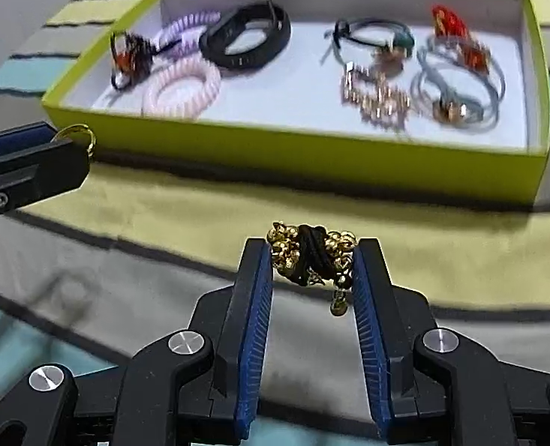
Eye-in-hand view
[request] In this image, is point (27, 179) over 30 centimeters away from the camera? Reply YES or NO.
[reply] NO
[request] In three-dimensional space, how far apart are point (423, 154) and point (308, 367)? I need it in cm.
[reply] roughly 9.3 centimeters
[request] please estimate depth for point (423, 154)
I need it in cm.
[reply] Maybe 17.5 centimeters.
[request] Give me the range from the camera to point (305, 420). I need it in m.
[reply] Around 0.152 meters.
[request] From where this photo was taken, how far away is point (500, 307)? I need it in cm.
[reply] 15.7 centimeters from the camera.
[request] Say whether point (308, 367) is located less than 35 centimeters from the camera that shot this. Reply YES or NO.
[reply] YES
